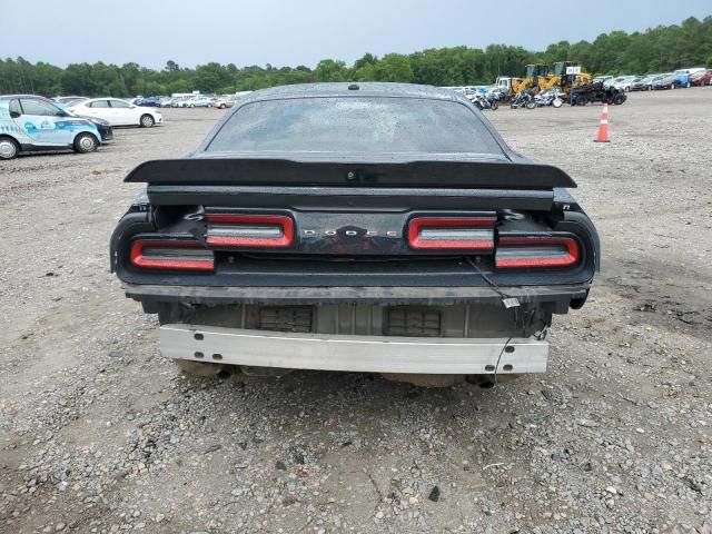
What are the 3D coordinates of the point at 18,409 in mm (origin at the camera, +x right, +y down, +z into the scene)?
(-1872, 793, 2951)

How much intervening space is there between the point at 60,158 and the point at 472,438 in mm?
14680

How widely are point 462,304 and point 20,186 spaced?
412 inches

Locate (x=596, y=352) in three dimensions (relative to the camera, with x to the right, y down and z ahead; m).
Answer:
(1.59, 0.56, 3.52)

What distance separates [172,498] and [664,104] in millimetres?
35142

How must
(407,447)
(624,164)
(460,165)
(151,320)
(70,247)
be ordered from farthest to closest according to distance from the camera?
(624,164), (70,247), (151,320), (407,447), (460,165)

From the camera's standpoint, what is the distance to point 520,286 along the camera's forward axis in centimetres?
229

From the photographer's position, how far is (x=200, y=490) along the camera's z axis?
2.37 meters

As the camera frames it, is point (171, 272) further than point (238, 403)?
No

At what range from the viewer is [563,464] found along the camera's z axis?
8.19 ft

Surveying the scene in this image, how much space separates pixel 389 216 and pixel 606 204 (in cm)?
630

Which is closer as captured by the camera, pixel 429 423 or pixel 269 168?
pixel 269 168

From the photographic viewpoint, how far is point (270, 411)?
292 cm

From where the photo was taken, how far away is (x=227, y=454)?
8.50ft

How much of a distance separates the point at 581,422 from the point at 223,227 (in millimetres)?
2075

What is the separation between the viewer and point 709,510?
2207 millimetres

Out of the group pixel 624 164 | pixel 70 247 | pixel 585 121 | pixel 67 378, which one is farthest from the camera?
pixel 585 121

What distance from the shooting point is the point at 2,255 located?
5.81m

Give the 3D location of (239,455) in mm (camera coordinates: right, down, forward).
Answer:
(-564, 915, 2584)

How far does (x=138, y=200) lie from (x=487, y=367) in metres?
1.75

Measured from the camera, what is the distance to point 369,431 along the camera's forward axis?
9.01ft

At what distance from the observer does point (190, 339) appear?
2.38 m

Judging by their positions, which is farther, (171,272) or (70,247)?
(70,247)
